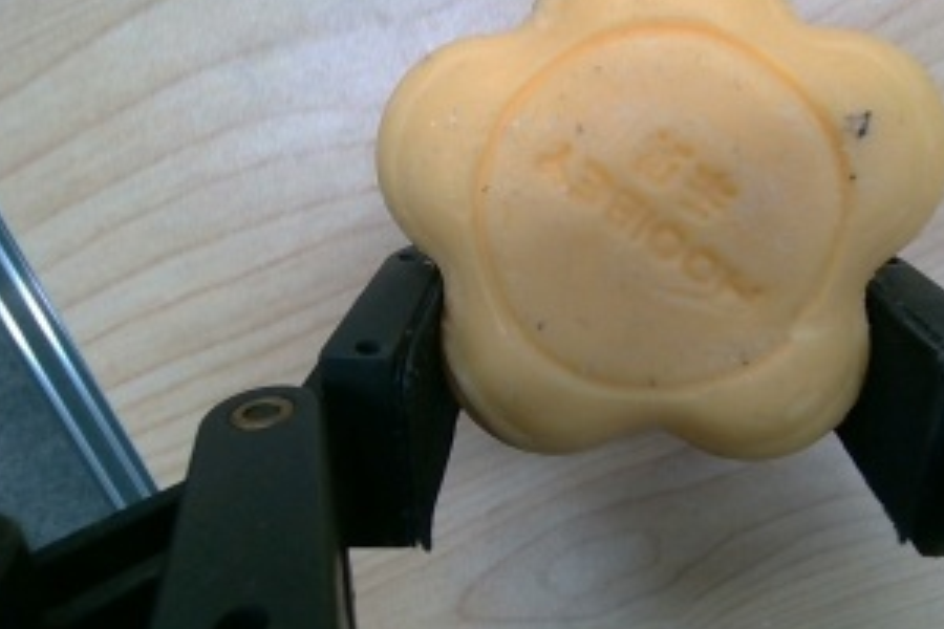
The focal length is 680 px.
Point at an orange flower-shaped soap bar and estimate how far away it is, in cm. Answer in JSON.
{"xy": [665, 158], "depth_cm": 7.0}
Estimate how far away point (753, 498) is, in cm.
13.1
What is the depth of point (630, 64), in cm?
6.8
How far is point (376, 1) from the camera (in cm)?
11.8
